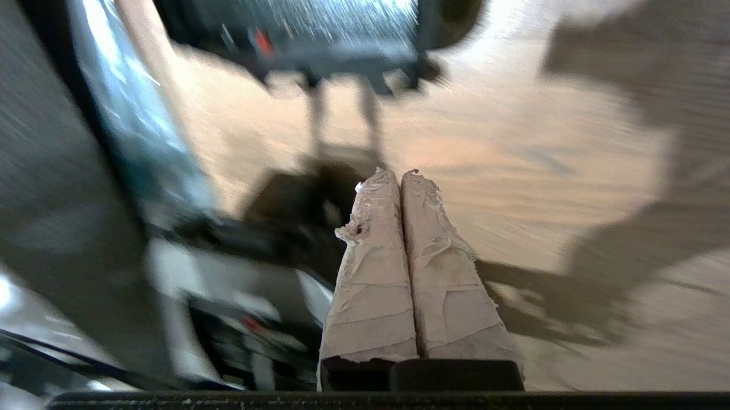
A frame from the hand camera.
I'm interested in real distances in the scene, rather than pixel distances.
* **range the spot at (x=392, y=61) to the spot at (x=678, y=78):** 33.1 centimeters
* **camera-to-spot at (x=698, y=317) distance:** 55.7 centimeters
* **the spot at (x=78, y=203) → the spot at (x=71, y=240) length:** 6.9 centimeters
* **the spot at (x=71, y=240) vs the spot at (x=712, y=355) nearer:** the spot at (x=712, y=355)
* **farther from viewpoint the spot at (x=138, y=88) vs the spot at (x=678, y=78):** the spot at (x=138, y=88)
